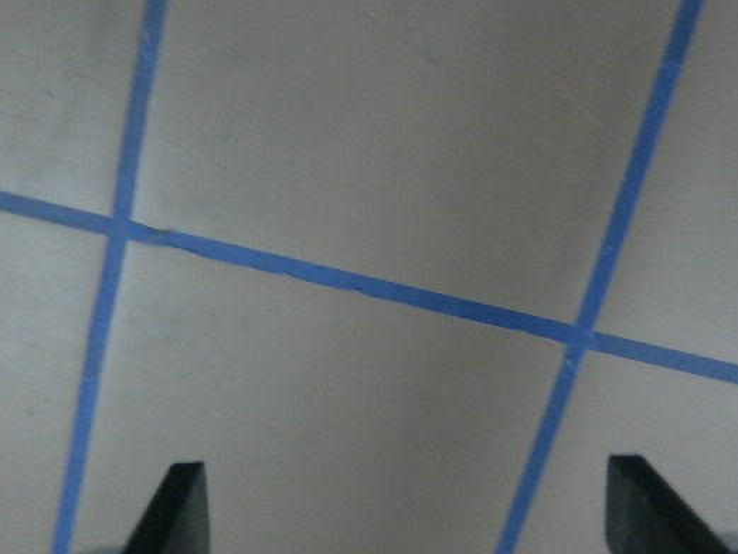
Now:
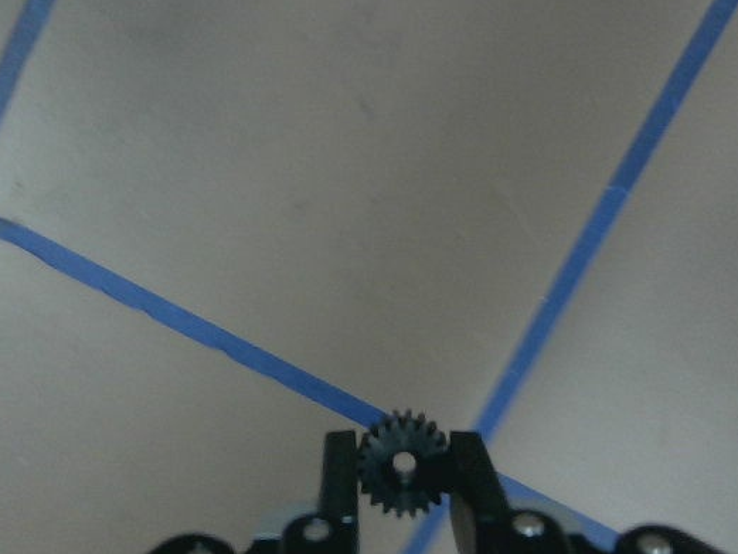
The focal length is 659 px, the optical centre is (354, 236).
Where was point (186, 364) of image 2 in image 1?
[331, 309]
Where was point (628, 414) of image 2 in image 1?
[716, 259]
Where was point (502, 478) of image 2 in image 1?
[614, 339]
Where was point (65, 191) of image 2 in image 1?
[203, 195]
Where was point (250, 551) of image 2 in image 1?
on the gripper
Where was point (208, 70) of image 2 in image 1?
[289, 66]
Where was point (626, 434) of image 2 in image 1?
[720, 277]
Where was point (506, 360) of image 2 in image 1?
[596, 240]
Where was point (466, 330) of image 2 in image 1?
[555, 223]
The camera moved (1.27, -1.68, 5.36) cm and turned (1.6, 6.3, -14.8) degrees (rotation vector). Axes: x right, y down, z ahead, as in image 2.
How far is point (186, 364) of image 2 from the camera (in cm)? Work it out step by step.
In image 1: (331, 309)
Lens distortion: small
With the camera's turn undone = (331, 309) rotated by (-1.6, -6.3, 14.8) degrees = (238, 311)
Disparity in y = 311 - 364 = -53 px
Pixels from centre = 311 - 236 = 75 px
Depth = (focal length * move down - pixels from centre * move ahead) / disparity = (659 * (-1.68) - 75 * 5.36) / (-53) = (-1107.12 - 402) / (-53) = -1509.12 / (-53) = 28.5 cm
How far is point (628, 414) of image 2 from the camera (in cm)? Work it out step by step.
In image 1: (716, 259)
Lens distortion: small
With the camera's turn undone = (716, 259) rotated by (-1.6, -6.3, 14.8) degrees = (609, 354)
Disparity in y = 354 - 414 = -60 px
Pixels from centre = 354 - 236 = 118 px
Depth = (focal length * move down - pixels from centre * move ahead) / disparity = (659 * (-1.68) - 118 * 5.36) / (-60) = (-1107.12 - 632.48) / (-60) = -1739.6 / (-60) = 29.0 cm
